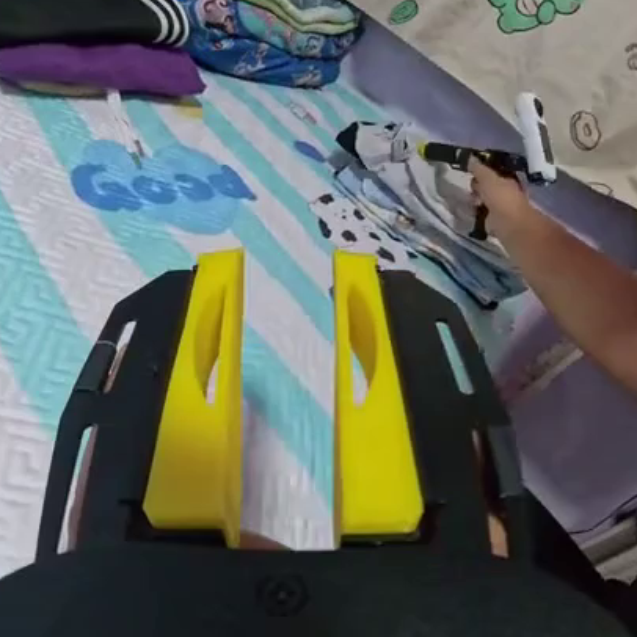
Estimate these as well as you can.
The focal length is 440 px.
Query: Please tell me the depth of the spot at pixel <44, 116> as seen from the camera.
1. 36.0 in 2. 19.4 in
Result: 2.
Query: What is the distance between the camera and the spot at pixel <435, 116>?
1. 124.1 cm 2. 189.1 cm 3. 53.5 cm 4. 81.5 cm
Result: 1.
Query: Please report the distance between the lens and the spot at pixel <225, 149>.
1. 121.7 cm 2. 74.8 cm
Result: 2.
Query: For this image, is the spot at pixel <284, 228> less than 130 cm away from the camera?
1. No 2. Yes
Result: 2.
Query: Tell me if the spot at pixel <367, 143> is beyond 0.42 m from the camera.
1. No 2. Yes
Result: 2.
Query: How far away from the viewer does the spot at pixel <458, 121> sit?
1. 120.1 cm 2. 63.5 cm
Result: 1.
